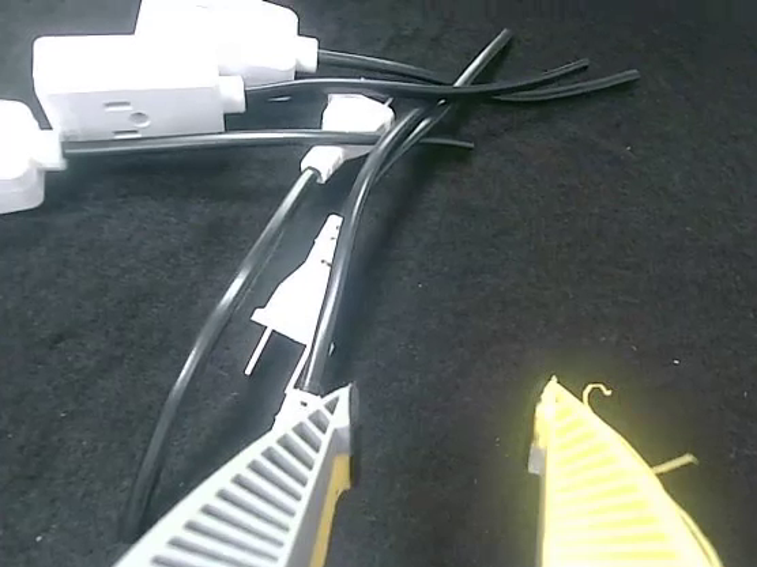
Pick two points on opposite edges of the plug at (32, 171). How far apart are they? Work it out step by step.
Physical size ≈ 2.7 cm
Edge pixels: (32, 113), (32, 207)
Size in pixels = 207 − 113 = 94 px
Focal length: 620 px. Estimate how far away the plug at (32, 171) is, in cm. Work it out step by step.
Distance = focal length × physical size ÷ size in pixels = 620 × 2.7 ÷ 94 = 17.8 cm
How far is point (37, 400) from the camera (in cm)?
16.5
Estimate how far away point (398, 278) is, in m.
0.199
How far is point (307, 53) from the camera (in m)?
0.206
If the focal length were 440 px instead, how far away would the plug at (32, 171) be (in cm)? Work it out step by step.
Distance = focal length × physical size ÷ size in pixels = 440 × 2.7 ÷ 94 = 12.6 cm
